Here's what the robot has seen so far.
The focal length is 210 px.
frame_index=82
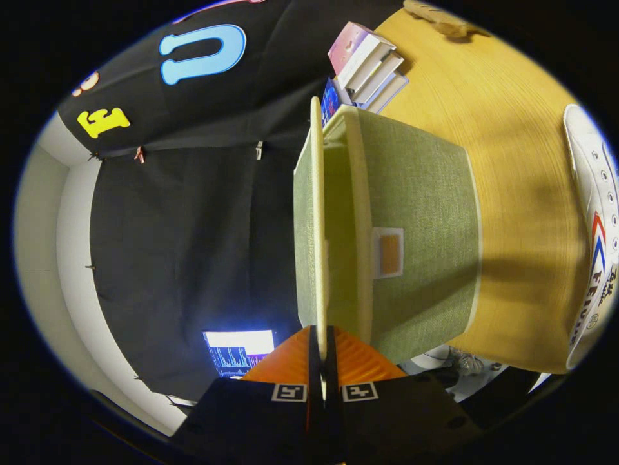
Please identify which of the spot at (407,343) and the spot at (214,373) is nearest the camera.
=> The spot at (407,343).
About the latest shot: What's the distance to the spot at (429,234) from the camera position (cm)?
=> ~16.5 centimeters.
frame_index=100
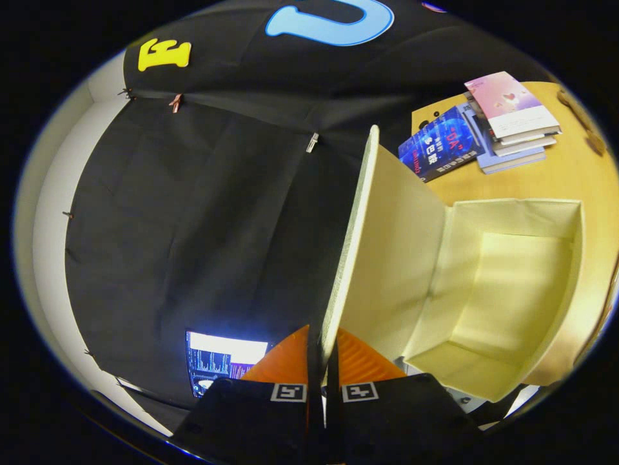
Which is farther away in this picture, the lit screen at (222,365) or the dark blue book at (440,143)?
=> The lit screen.
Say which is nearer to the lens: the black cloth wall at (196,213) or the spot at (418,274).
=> The spot at (418,274).
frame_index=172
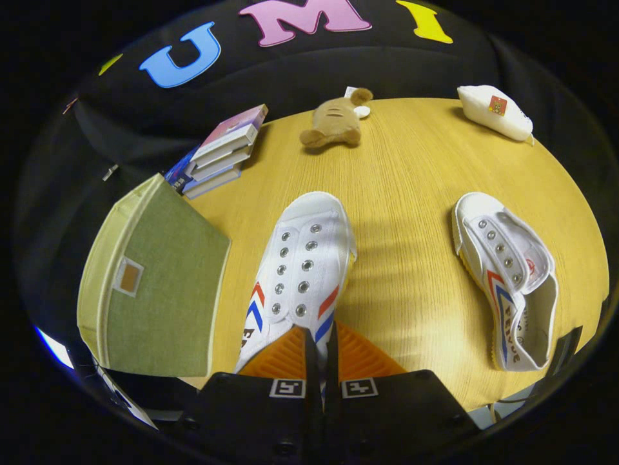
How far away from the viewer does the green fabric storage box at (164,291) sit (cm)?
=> ~19.6 centimeters.
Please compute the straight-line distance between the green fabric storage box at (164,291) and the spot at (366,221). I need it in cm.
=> ~27.7 centimeters.
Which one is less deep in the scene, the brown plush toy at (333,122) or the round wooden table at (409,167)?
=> The round wooden table.
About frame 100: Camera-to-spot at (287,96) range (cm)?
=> ~68.3 centimeters.
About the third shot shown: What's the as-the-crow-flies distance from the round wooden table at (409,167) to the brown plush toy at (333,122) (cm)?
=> ~18.7 centimeters.
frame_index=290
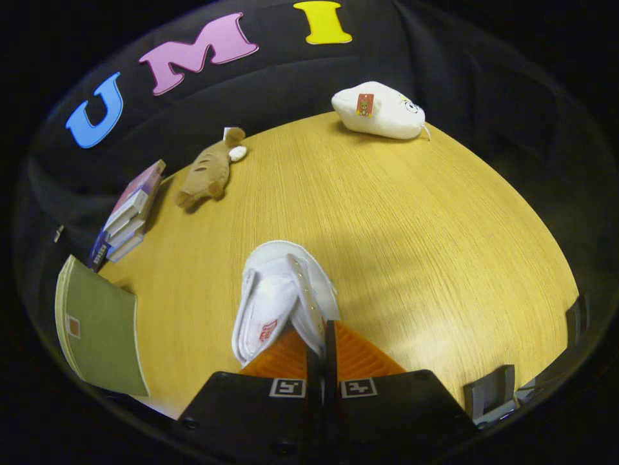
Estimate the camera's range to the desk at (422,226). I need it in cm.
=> ~23.4 centimeters.
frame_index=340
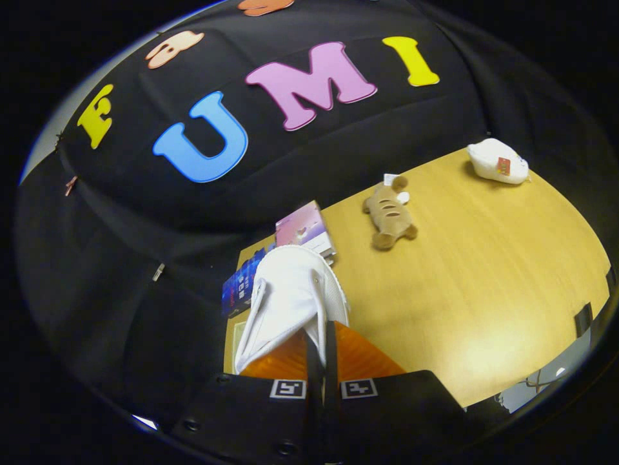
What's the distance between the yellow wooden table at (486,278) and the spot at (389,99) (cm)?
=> ~69.8 centimeters.
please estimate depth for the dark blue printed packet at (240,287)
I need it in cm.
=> ~65.1 centimeters.
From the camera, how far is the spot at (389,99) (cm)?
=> ~56.4 centimeters.
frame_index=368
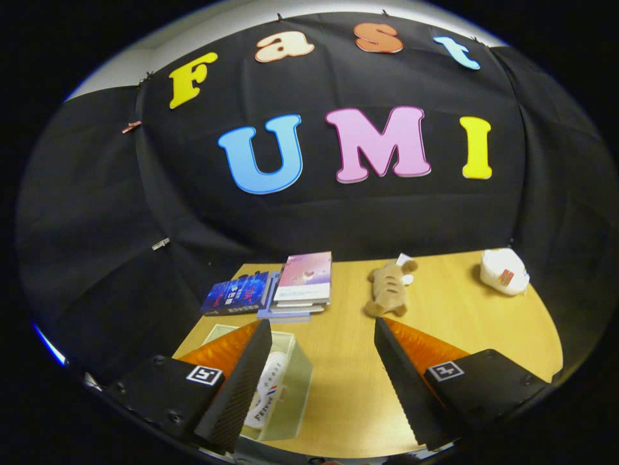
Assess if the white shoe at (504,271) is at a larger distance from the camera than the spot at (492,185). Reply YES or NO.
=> NO.
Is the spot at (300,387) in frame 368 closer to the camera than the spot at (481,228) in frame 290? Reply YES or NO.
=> NO.
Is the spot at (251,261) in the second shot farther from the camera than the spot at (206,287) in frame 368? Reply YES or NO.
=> NO.
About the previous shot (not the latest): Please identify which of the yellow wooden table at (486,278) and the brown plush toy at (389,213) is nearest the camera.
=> The yellow wooden table.
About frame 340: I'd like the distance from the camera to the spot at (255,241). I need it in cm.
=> ~97.4 centimeters.
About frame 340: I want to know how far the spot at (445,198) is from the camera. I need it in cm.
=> ~52.1 centimeters.
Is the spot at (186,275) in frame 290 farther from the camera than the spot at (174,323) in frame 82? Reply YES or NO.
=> NO.
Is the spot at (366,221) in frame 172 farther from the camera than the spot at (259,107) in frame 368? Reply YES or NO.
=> NO.
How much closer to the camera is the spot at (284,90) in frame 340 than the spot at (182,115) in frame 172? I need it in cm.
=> 7.8 centimeters.
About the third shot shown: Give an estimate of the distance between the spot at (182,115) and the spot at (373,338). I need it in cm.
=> ~97.0 centimeters.
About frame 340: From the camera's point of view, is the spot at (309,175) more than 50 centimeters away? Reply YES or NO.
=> YES.
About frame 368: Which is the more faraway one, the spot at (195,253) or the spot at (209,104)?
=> The spot at (195,253).
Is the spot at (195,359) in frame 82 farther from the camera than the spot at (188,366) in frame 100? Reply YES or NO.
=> YES.
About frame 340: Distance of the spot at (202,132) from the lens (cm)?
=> ~57.3 centimeters.
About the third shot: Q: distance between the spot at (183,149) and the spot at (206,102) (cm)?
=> ~30.5 centimeters.
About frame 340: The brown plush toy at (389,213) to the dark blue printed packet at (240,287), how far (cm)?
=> ~52.7 centimeters.
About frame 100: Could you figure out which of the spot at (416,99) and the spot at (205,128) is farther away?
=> The spot at (205,128).
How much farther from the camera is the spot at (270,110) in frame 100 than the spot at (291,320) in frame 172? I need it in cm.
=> 61.7 centimeters.
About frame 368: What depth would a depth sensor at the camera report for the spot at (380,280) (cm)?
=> ~59.8 centimeters.
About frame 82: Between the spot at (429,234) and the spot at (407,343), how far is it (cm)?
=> ~12.1 centimeters.
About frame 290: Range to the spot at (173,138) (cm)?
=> ~55.2 centimeters.
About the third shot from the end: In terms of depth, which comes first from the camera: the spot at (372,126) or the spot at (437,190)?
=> The spot at (437,190).
